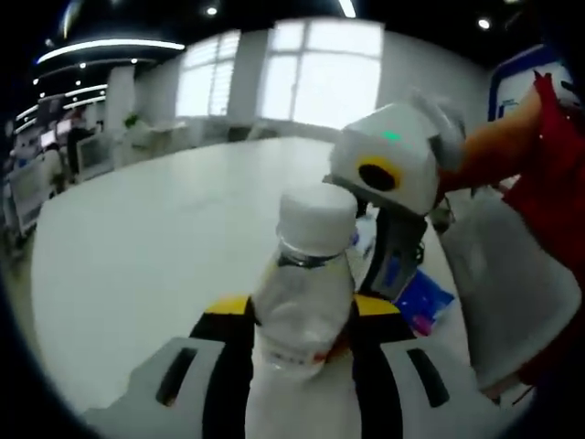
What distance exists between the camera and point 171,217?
0.341 metres

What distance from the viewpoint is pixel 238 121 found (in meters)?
2.875

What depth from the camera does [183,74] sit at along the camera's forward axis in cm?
283.3

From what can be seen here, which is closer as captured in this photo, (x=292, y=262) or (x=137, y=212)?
(x=292, y=262)

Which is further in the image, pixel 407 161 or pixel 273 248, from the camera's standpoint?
pixel 273 248

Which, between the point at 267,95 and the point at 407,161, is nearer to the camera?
the point at 407,161

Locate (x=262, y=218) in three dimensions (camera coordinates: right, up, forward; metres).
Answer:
(-0.079, -0.007, 0.404)

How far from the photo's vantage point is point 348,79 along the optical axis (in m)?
2.053

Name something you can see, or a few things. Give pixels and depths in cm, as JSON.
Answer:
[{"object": "white cap", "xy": [315, 218], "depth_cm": 7.2}, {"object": "table", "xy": [156, 237], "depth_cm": 27.7}]

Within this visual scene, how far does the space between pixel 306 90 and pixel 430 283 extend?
2.797 metres

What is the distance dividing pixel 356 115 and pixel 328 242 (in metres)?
2.618

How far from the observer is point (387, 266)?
12.3cm

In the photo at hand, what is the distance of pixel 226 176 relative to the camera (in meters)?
0.608

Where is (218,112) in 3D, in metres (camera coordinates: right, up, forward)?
(-1.470, 1.838, 2.940)

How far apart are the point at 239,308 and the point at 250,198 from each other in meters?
0.410

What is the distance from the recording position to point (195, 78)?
2.796 meters

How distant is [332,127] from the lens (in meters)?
2.421

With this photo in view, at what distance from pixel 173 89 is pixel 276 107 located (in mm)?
2917
